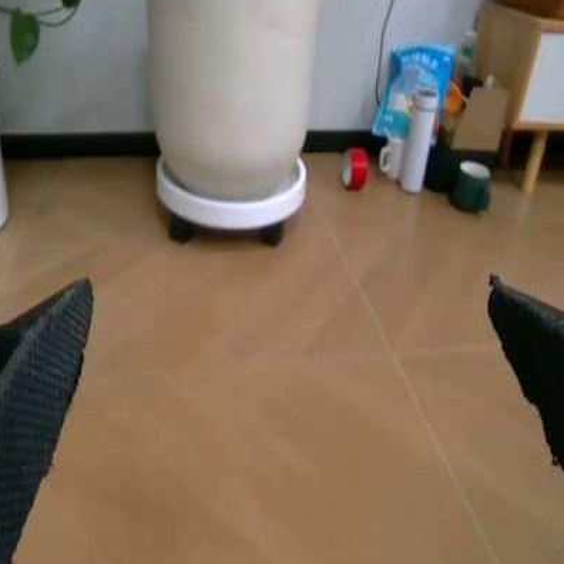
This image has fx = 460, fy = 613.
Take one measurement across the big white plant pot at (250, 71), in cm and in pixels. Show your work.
True span ≈ 35.0 cm
Edge pixels: (151, 70), (311, 72)
Span in the image = √((311 − 151)² + (72 − 70)²) = 160 px
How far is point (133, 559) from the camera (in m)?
0.596
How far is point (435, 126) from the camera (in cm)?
139.8
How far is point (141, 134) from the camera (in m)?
1.484
